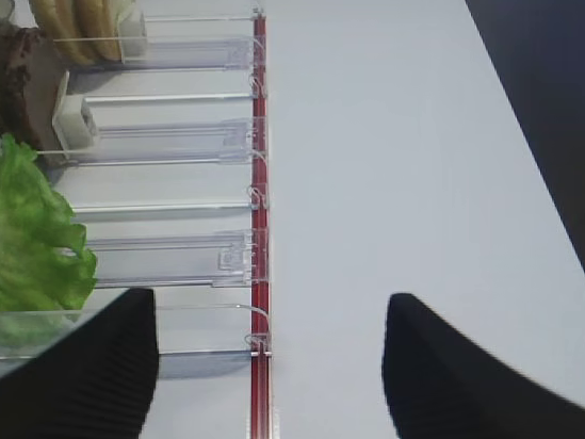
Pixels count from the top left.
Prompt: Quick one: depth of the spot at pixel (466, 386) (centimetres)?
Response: 8.0

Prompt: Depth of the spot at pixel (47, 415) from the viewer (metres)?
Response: 0.067

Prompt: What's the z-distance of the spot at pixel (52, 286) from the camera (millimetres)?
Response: 273

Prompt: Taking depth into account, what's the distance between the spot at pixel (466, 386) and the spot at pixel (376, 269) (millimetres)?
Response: 247

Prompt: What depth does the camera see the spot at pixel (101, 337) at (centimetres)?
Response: 9.1

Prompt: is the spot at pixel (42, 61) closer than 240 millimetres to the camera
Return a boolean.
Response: False

